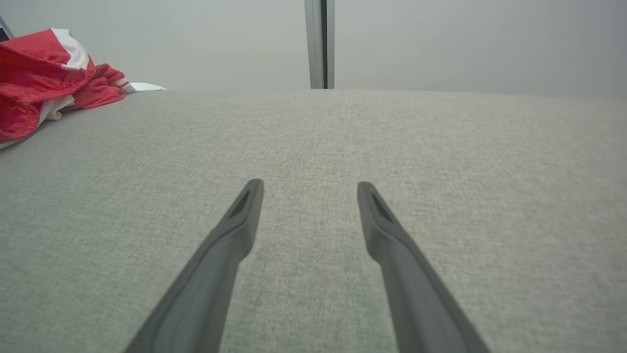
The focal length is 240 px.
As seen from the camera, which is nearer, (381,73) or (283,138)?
(283,138)

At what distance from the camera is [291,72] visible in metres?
0.62

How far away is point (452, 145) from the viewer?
194 mm

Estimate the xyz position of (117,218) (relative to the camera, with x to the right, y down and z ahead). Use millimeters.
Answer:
(-130, 30, 156)

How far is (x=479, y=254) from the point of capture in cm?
12.0

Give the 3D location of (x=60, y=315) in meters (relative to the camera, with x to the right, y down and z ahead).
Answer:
(-0.128, 0.072, 0.112)

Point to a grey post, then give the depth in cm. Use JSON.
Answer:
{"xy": [319, 43], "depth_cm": 57.2}

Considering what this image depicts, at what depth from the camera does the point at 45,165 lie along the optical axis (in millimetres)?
217

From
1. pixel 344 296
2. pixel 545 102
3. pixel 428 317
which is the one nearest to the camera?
pixel 428 317

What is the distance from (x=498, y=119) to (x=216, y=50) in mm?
648

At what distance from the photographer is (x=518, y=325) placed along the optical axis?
0.10 metres

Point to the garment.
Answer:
(43, 73)

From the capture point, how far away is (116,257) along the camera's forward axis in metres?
0.14

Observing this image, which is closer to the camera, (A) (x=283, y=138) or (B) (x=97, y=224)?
(B) (x=97, y=224)

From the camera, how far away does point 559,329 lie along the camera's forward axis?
9.3 centimetres

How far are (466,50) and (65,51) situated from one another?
2.358 feet

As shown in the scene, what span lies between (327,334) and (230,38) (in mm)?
678

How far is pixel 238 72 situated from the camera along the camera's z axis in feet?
2.13

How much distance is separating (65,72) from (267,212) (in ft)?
1.29
